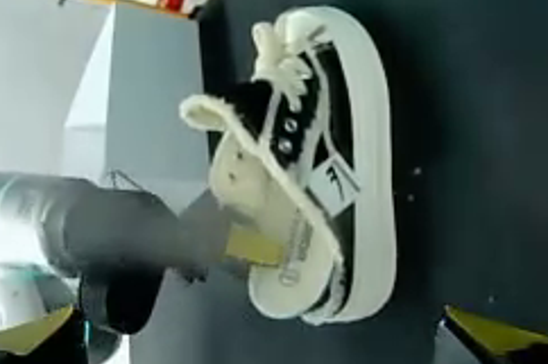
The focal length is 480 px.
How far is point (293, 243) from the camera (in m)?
0.337
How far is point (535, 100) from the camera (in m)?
0.248
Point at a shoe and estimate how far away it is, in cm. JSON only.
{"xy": [302, 157], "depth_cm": 32.5}
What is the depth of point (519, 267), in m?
0.241
